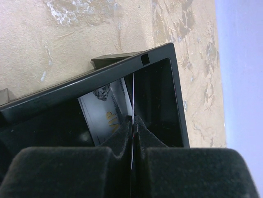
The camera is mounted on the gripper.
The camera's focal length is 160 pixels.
**From the camera's point of view, is pixel (x=89, y=42) more than 8 cm away? True or false?**
True

**Estimate the distance between the camera and pixel (x=107, y=64).**
Maybe 14.2 cm.

**how far away is pixel (x=5, y=142) from the camera in this shot**
13.0 cm from the camera.

**Distance from pixel (x=5, y=142) to the black tray at pixel (x=74, y=88)?**
Just about 9.7 cm.

**What is the distance between the camera and pixel (x=42, y=179)?**
The camera is 3.0 cm from pixel (x=42, y=179).

**Ranking the pale card at pixel (x=107, y=110) and the black tray at pixel (x=74, y=88) by distance from the camera, which comes out farther?**
I'd go with the pale card.

**Do you think pixel (x=239, y=45) or pixel (x=63, y=17) is closer to the camera?**
I'd say pixel (x=63, y=17).

**Range to pixel (x=239, y=96)?**
The depth is 38.0 cm.

